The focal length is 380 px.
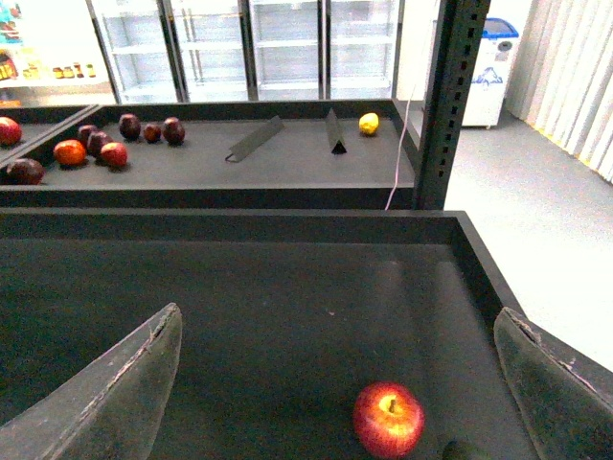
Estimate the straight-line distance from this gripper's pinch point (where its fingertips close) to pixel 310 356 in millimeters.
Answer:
503

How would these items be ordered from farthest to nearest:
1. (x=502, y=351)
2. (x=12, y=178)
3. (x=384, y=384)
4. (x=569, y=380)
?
(x=12, y=178), (x=384, y=384), (x=502, y=351), (x=569, y=380)

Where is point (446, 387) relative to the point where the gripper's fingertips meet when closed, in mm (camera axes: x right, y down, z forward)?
(185, 189, 423)

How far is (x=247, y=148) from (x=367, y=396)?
95.6 cm

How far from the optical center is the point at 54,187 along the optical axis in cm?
93.4

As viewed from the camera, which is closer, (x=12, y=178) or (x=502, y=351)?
(x=502, y=351)

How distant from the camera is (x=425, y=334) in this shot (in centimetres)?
60.6

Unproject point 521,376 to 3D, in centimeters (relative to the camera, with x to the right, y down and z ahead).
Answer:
(5.0, 3.3, 8.8)

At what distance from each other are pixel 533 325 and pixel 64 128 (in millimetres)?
1534

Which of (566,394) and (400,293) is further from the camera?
(400,293)

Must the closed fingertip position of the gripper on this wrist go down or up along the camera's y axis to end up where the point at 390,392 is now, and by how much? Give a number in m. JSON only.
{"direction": "down", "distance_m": 0.165}

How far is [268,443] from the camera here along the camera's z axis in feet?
1.530

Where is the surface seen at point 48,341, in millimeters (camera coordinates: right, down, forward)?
(-410, 170, 599)

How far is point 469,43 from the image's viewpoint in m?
0.613

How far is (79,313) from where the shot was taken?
65.1 cm

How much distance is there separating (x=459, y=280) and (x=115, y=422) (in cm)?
71.8

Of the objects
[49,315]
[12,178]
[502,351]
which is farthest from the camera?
[12,178]

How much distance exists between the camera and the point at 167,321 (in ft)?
0.288

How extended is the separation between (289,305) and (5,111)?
1.623 metres

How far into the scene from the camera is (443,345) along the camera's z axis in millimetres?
589

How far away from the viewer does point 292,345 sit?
0.594 m

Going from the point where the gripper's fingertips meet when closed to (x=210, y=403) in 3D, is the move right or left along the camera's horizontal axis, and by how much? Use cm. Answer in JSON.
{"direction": "left", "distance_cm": 13.9}

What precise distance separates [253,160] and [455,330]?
0.792 meters

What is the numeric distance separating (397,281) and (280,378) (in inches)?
11.51

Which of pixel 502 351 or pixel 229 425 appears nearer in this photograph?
pixel 502 351

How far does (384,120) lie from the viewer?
147.3cm

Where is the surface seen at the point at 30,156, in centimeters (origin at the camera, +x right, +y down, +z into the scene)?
(-83.6, -23.6, 114.1)
